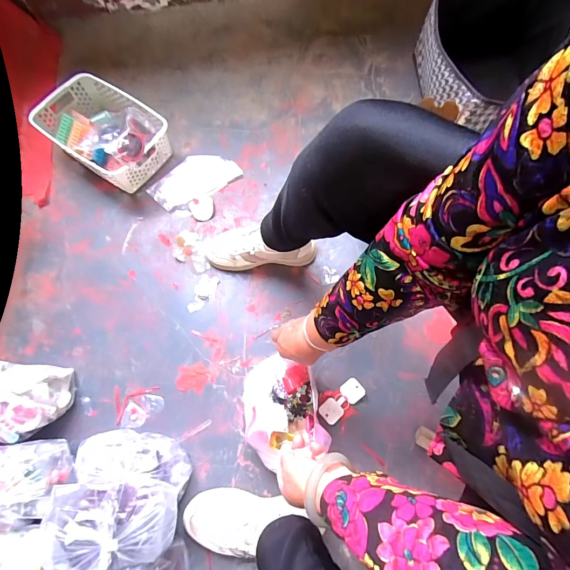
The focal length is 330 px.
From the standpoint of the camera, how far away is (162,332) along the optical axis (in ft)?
2.392

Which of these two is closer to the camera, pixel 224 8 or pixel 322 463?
pixel 322 463

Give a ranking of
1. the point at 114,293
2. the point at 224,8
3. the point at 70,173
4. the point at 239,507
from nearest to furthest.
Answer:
the point at 239,507 → the point at 114,293 → the point at 70,173 → the point at 224,8

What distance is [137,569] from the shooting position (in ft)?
1.593

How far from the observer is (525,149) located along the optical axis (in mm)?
178

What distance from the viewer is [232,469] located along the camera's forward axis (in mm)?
632

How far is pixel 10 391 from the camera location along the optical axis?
588 millimetres

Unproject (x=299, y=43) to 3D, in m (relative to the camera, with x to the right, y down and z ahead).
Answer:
(0.044, -0.731, 1.008)

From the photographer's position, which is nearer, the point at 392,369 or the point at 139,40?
the point at 392,369

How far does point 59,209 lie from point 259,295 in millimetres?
545

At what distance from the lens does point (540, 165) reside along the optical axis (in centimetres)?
17.5

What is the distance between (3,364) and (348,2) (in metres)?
1.374

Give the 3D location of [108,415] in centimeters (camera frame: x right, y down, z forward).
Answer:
(-35.3, 26.1, 66.6)

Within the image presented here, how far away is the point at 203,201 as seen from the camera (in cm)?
82.7

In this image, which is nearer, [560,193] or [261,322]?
[560,193]

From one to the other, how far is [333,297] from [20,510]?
61.5 cm

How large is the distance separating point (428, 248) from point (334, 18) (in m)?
1.142

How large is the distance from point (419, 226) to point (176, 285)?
0.605m

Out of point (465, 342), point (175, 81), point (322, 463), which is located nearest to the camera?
point (465, 342)

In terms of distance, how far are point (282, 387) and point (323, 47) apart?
0.982 metres

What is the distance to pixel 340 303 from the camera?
402 millimetres

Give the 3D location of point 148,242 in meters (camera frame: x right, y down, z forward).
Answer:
(-0.329, -0.101, 0.799)

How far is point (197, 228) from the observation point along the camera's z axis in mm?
809
